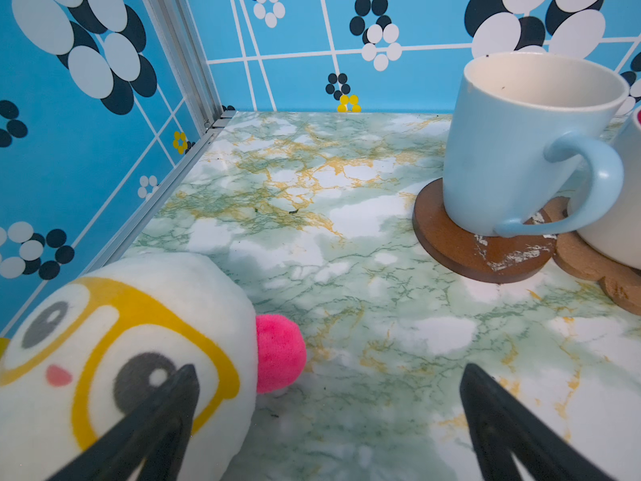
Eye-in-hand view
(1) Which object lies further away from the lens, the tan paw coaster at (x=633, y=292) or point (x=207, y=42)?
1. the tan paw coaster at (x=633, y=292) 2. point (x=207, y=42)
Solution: 2
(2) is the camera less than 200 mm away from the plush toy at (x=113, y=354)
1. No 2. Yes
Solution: 2
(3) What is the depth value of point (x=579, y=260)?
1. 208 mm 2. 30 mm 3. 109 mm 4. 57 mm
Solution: 1
